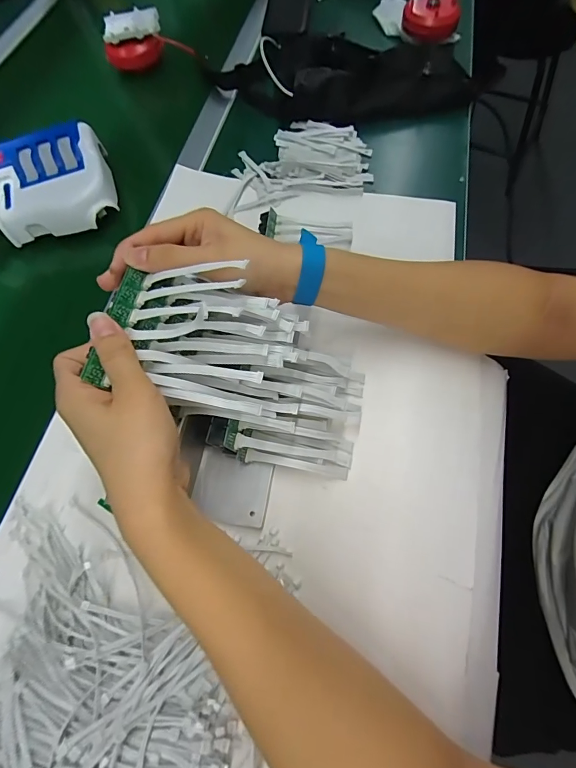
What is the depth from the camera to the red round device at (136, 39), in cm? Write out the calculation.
Edges: (136, 7), (136, 72)
Real size across the view ≈ 11.1 cm
Apparent size = 72 − 7 = 65 px
Focal length ≈ 400 px
Distance from the camera = focal length × real size / apparent size = 400 × 11.1 / 65 = 68.3 cm
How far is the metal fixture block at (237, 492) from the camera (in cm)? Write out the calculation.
Edges: (194, 481), (268, 500)
Real size across the view ≈ 6.6 cm
Apparent size = √((268 − 194)² + (500 − 481)²) = 76 px
Distance from the camera = focal length × real size / apparent size = 400 × 6.6 / 76 = 34.7 cm
